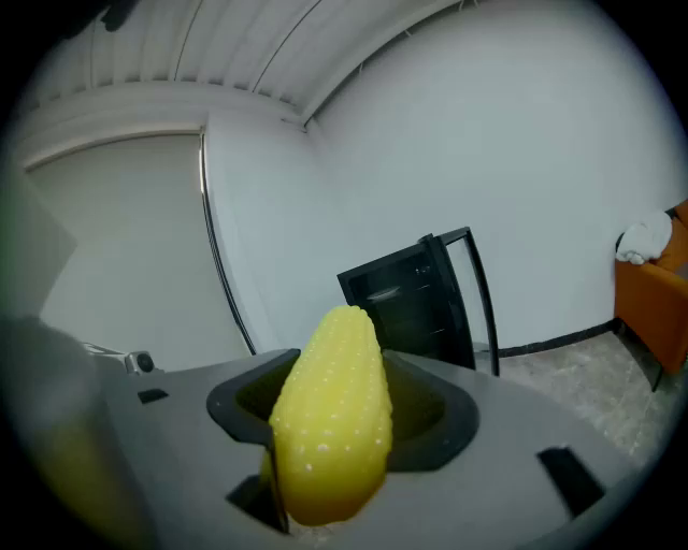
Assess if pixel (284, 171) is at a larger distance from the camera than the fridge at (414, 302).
Yes
